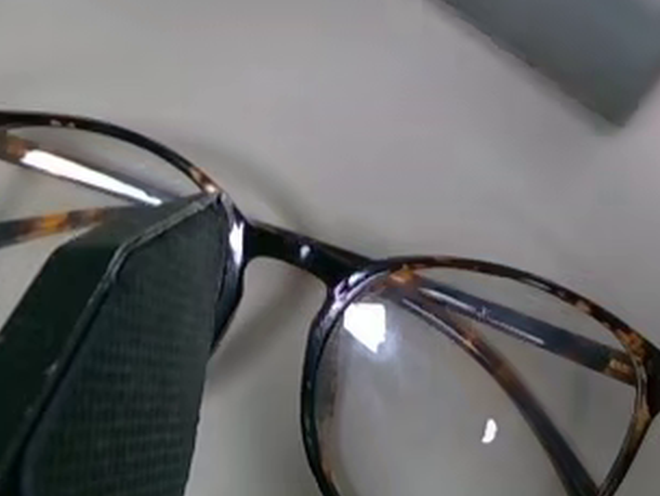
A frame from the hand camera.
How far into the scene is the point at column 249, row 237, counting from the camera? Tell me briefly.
Estimated at 159 millimetres.
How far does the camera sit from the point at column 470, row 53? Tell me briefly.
185 millimetres.
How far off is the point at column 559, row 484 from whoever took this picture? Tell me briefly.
About 139 millimetres from the camera.
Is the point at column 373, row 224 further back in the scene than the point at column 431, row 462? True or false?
true
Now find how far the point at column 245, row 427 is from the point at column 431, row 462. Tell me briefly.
approx 30 millimetres
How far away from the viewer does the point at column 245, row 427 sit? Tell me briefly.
I'd say 143 millimetres.
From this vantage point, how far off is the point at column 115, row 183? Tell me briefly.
Roughly 163 millimetres.
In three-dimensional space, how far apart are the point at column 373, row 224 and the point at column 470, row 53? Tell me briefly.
About 50 millimetres.
